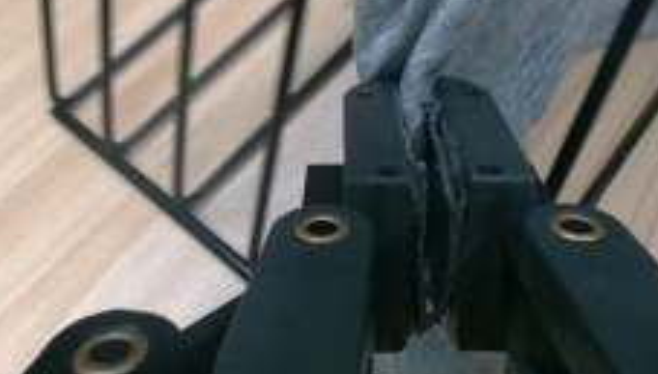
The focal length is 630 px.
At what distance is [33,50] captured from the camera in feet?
0.775

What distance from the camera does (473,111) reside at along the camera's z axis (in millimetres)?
102

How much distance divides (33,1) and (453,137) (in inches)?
8.48

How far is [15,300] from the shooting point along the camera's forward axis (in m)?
0.190

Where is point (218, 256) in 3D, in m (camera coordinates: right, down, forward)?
(-0.032, 0.020, 0.187)

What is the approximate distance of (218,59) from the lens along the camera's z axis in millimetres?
223

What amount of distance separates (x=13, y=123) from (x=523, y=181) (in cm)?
19.3

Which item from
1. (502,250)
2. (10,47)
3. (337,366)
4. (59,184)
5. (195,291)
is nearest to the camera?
(337,366)

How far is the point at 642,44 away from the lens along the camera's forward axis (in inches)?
8.08

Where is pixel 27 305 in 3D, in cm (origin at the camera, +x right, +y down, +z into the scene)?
(-8.6, 3.4, 18.9)

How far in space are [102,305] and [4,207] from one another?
51 mm

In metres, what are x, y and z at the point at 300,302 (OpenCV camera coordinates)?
(-0.003, 0.011, 0.063)

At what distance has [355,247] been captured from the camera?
7.1 centimetres

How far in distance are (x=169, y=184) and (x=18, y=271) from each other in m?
0.050

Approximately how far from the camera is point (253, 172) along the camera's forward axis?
0.200m

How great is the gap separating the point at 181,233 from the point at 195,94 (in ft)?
0.169

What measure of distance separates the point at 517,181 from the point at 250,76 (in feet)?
0.489

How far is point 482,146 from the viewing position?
0.092 meters

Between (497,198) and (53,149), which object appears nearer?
(497,198)

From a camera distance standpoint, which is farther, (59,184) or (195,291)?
(59,184)

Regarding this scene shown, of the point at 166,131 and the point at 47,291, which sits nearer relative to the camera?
the point at 47,291

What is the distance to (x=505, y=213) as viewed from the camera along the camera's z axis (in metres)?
0.084

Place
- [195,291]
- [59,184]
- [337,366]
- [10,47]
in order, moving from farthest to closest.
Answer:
[10,47]
[59,184]
[195,291]
[337,366]
